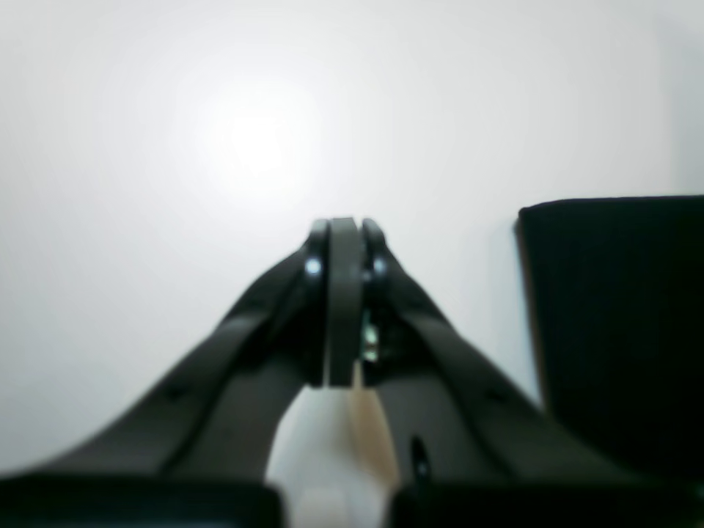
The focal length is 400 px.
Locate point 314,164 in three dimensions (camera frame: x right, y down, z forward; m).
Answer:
(-0.019, -0.049, 0.198)

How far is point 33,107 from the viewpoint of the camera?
0.19 metres

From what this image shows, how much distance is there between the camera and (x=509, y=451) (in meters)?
0.05

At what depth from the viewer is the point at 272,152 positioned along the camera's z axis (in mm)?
197

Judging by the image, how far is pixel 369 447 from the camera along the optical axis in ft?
0.59

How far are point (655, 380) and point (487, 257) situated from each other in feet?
0.32

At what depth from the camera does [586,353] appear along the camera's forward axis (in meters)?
0.19

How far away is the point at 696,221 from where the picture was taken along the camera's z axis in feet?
0.67

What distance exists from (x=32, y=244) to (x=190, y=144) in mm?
88

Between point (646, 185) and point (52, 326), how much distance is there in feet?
0.98

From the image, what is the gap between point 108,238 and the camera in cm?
18.6

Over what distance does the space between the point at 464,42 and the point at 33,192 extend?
22.9 centimetres

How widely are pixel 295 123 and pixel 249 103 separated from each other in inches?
1.00

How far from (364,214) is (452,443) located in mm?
144

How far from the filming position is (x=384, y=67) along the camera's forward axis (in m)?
0.21

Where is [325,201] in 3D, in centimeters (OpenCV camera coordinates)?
(-1.3, -3.1, 19.5)

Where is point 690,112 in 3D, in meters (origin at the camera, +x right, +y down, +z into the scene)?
(0.178, -0.080, 0.215)

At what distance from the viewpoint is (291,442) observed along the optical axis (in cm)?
17.9
